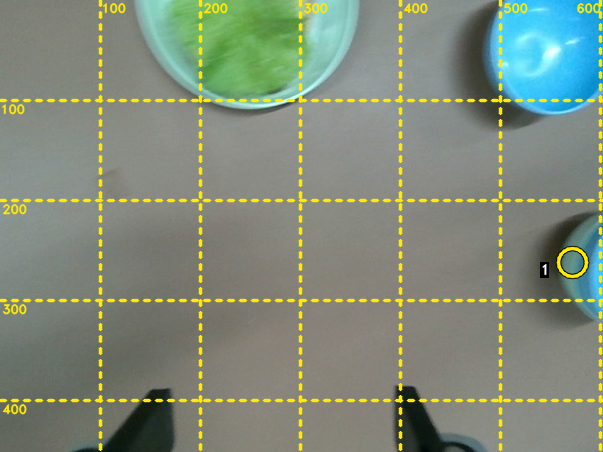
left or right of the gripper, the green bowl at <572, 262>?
From what I can see, right.

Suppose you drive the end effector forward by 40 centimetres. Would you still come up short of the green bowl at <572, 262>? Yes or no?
No

